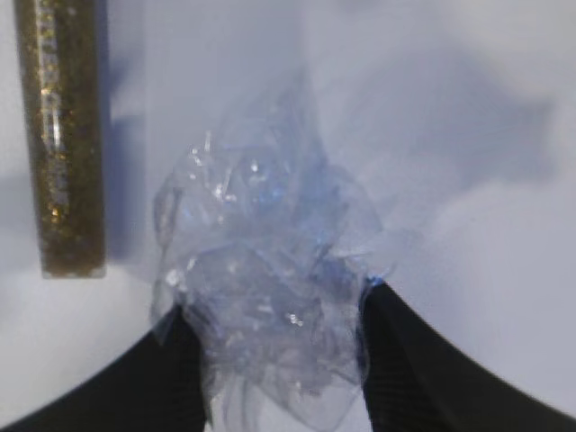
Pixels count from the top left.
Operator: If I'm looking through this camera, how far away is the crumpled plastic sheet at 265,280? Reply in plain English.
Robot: 0.109m.
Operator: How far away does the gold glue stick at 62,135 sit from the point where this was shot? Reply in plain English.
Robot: Approximately 0.092m.
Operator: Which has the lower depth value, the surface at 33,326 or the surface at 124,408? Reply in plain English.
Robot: That would be the surface at 124,408.
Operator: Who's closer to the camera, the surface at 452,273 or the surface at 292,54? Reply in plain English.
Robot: The surface at 292,54 sits closer.
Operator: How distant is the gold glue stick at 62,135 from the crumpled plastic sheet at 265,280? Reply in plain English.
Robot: Close to 0.055m.
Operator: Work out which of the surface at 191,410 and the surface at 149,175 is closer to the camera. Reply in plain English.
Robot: The surface at 191,410, by the look of it.
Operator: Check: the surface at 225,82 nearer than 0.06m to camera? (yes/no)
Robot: No.
